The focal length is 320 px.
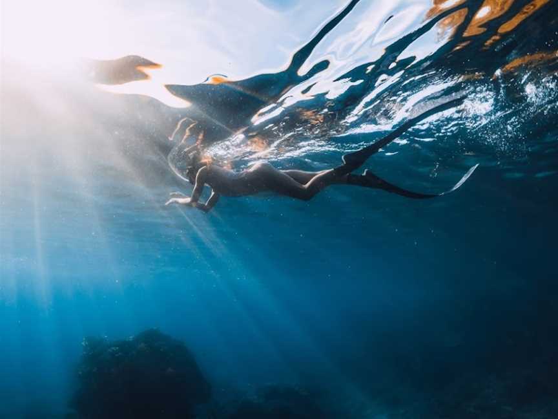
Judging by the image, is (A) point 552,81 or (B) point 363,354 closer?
(A) point 552,81

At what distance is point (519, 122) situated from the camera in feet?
38.8

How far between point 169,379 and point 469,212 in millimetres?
24340

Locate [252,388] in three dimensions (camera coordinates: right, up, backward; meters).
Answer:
(-2.04, -13.92, -24.95)

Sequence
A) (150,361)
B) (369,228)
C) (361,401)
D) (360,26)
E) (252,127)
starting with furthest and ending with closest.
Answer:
(369,228) → (361,401) → (150,361) → (252,127) → (360,26)

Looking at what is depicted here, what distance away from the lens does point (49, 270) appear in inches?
2424

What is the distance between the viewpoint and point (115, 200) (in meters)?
21.9

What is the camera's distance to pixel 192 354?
19.7m

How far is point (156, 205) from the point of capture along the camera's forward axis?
909 inches

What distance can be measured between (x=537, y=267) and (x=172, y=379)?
7585 cm

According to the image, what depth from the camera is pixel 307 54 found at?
742 cm

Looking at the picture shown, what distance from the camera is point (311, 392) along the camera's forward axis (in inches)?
918

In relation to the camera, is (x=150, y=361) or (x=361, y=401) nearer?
(x=150, y=361)

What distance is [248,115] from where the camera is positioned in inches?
407

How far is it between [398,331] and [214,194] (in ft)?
133

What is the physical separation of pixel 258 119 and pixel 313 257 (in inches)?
1357

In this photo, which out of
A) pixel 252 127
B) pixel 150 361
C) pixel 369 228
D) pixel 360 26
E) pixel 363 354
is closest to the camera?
pixel 360 26

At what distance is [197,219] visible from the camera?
25.8m

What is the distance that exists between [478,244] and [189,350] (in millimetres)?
35016

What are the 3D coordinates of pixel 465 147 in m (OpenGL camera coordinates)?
(8.01, 2.65, -13.77)

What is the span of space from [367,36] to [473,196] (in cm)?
1894

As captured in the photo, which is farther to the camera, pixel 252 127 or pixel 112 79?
pixel 252 127

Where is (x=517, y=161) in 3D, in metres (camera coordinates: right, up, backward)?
(11.87, 2.39, -15.92)
